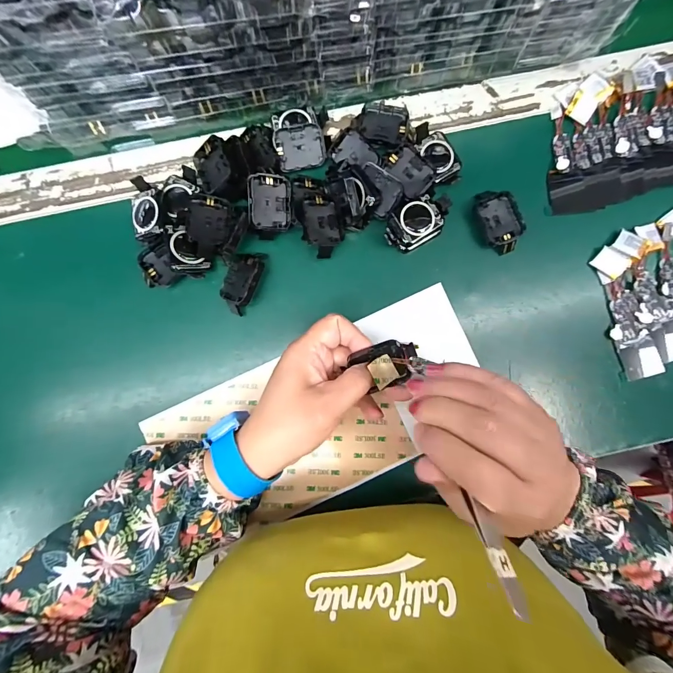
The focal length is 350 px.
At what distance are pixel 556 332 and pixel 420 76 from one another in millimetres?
244

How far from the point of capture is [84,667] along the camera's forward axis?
0.194 m

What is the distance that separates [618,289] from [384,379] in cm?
22.7

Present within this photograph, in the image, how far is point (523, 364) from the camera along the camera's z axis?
0.301m

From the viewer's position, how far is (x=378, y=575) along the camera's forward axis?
0.674ft

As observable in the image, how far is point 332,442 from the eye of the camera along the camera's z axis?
0.966 ft

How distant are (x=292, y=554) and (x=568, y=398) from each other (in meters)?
0.256

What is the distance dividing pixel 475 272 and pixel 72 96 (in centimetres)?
34.5

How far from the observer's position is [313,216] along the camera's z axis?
28.3cm

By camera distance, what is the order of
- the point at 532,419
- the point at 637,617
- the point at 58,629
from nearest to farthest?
1. the point at 532,419
2. the point at 58,629
3. the point at 637,617

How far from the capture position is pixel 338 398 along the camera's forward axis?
0.731 ft

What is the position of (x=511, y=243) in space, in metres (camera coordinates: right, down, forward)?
(0.148, -0.079, 0.295)

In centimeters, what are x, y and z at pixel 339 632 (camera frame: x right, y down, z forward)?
(0.2, 15.5, 18.3)

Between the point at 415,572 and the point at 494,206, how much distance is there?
0.919 feet

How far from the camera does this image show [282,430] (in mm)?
217

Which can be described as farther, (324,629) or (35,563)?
(35,563)

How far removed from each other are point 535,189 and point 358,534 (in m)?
0.316

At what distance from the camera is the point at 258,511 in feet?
0.949

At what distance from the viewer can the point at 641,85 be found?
11.76 inches

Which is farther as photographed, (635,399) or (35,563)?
(635,399)

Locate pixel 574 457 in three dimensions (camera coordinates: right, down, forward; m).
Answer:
(0.164, 0.084, 0.241)

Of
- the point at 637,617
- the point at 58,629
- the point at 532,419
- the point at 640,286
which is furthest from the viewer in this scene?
the point at 640,286

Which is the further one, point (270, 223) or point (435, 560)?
point (270, 223)
